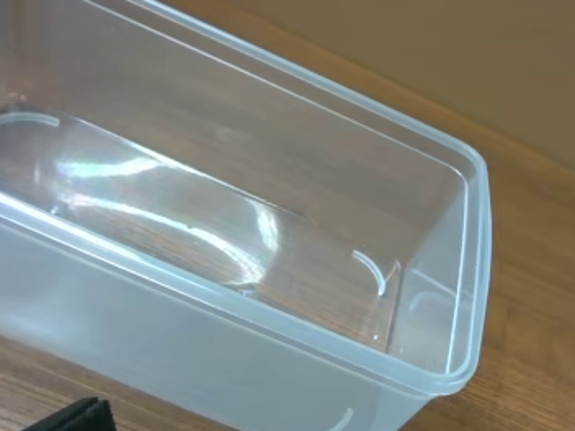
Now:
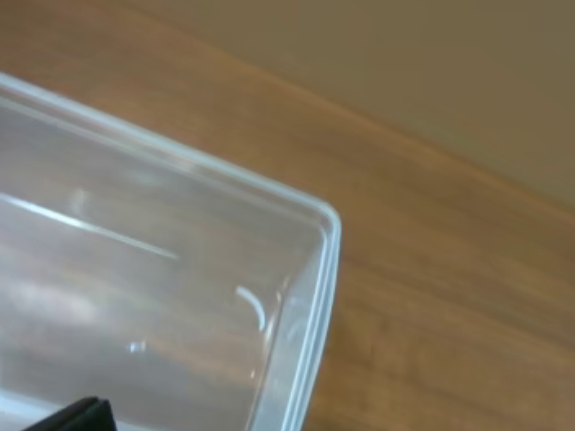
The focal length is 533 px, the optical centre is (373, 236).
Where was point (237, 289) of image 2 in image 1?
[352, 252]
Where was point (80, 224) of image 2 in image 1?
[192, 171]
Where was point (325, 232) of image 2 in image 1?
[466, 176]
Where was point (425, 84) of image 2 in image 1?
[534, 79]
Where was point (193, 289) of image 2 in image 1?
[307, 246]
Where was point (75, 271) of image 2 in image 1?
[186, 213]
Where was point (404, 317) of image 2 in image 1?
[531, 303]
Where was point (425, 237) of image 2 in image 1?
[543, 229]
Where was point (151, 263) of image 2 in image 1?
[262, 215]
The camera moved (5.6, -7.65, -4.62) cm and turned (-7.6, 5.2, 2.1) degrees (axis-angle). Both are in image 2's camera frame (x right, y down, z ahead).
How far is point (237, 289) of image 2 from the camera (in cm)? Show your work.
Match in image 1: (352, 252)
Lens distortion: small
Without the rotation = (352, 252) rotated by (7.6, -5.2, -2.1) degrees = (302, 183)
Disparity in y = 183 − 289 = -106 px
Pixels from centre = 183 − 236 = -53 px
Depth = (focal length × move down − pixels from centre × move ahead) / disparity = (533 × (-7.65) − (-53) × (-4.62)) / (-106) = (-4077.45 − 244.86) / (-106) = -4322.31 / (-106) = 40.8 cm
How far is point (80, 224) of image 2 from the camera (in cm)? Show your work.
Match in image 1: (192, 171)
Lens distortion: small
Without the rotation = (192, 171) rotated by (7.6, -5.2, -2.1) degrees = (127, 102)
Disparity in y = 102 − 224 = -122 px
Pixels from centre = 102 − 236 = -134 px
Depth = (focal length × move down − pixels from centre × move ahead) / disparity = (533 × (-7.65) − (-134) × (-4.62)) / (-122) = (-4077.45 − 619.08) / (-122) = -4696.53 / (-122) = 38.5 cm
